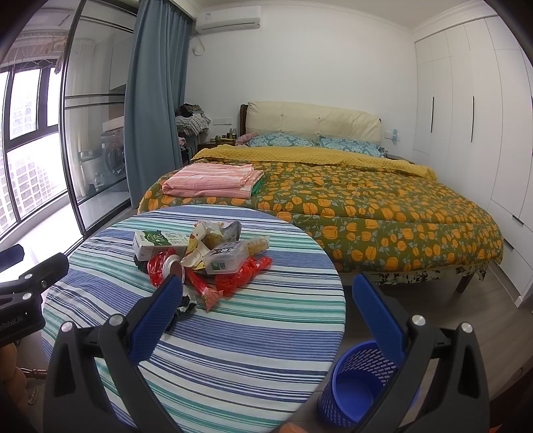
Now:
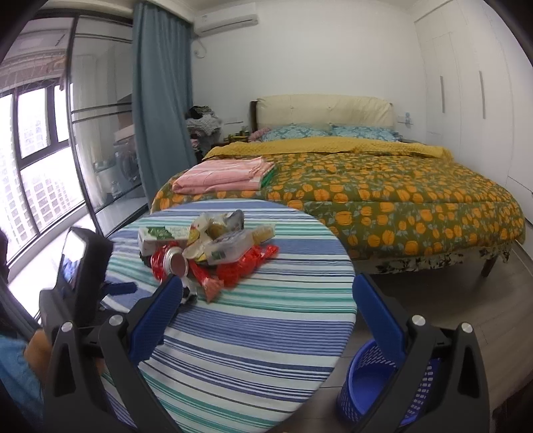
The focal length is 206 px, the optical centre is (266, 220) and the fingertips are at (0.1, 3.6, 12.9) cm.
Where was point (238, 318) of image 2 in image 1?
[238, 327]
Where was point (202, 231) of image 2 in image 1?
[199, 240]
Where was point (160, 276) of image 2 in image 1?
[157, 283]
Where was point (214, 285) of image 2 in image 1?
[213, 295]
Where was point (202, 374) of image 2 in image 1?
[204, 380]
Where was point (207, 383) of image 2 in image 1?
[210, 388]
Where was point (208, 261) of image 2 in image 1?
[206, 271]
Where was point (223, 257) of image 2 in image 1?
[222, 268]
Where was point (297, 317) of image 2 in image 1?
[293, 326]
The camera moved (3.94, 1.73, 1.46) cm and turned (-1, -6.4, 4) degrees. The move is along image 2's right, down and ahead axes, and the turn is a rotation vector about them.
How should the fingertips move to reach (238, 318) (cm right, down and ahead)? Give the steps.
In image 1: (238, 327)
Lens distortion: significant, but it mostly cancels in the depth
Without the rotation = (238, 327) rotated by (1, 6.4, -4) degrees = (269, 323)
Shift in x = 269 − 238 = 31 px
Pixels from centre = 269 − 266 = 3 px
Depth = (focal length × move right − pixels from centre × move ahead) / shift = (206 × 3.94 − 3 × 1.46) / 31 = (811.64 − 4.38) / 31 = 807.26 / 31 = 26.0 cm
Right of the camera ≈ -3.8 cm
Down from the camera ≈ 13.5 cm
Offset = (right, down, depth) − fingertips = (-3.8, 13.5, 26.0) − (0.1, 3.6, 12.9) = (-3.9, 9.9, 13.1) cm
Between the fingers? no
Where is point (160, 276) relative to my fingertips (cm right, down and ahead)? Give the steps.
In image 1: (157, 283)
Lens distortion: significant, but it mostly cancels in the depth
Without the rotation = (157, 283) rotated by (1, 6.4, -4) degrees = (190, 282)
Shift in x = 190 − 160 = 30 px
Pixels from centre = 190 − 266 = -76 px
Depth = (focal length × move right − pixels from centre × move ahead) / shift = (206 × 3.94 − (-76) × 1.46) / 30 = (811.64 − (-110.96)) / 30 = 922.6 / 30 = 30.8 cm
Right of the camera ≈ -18.1 cm
Down from the camera ≈ 9.6 cm
Offset = (right, down, depth) − fingertips = (-18.1, 9.6, 30.8) − (0.1, 3.6, 12.9) = (-18.2, 6.0, 17.9) cm
Between the fingers? no
